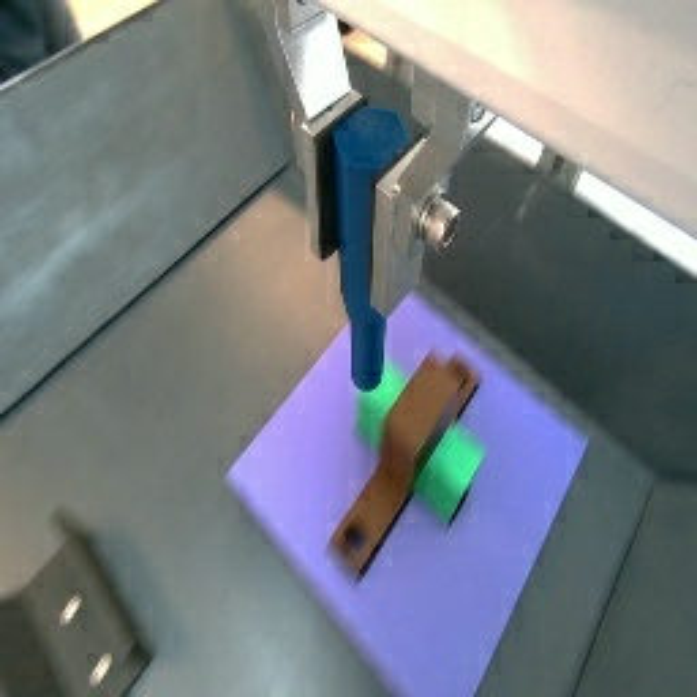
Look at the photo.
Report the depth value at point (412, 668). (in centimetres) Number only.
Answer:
30.8
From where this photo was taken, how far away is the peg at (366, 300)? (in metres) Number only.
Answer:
0.154
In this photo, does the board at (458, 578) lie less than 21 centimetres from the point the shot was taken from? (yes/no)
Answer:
No
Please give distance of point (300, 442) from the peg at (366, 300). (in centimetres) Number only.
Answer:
24.5
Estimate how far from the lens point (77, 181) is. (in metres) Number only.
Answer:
0.482
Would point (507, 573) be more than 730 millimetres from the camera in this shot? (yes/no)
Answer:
No
